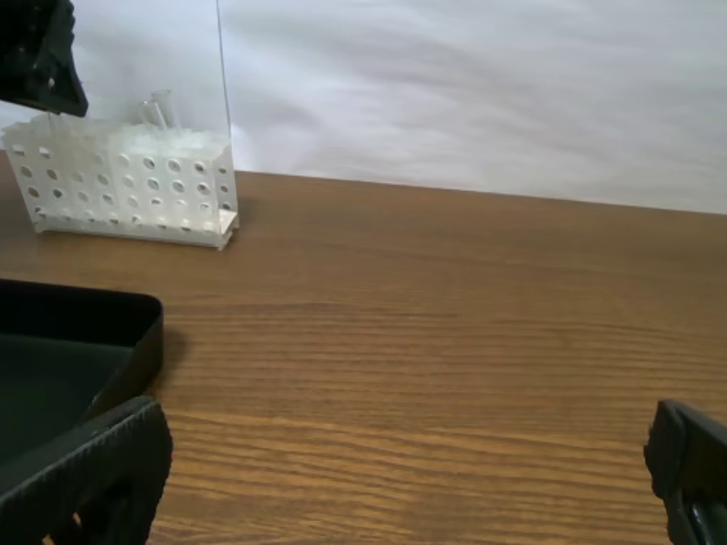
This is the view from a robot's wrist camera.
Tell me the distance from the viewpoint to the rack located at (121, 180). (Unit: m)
0.452 m

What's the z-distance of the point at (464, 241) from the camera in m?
0.513 m

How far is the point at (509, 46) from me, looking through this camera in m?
0.526 m

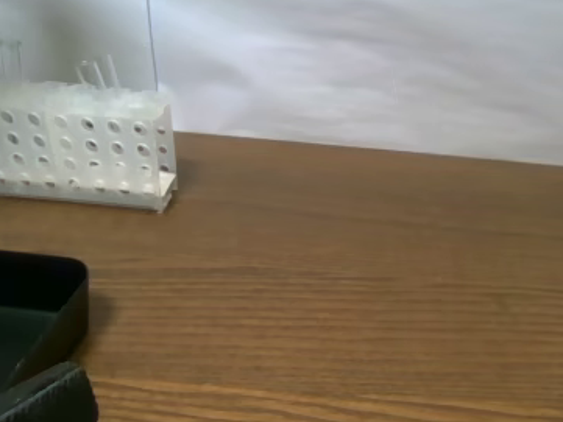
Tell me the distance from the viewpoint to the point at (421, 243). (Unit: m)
0.447 m

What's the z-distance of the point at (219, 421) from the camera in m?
0.286 m

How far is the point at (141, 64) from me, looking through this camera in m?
0.614 m

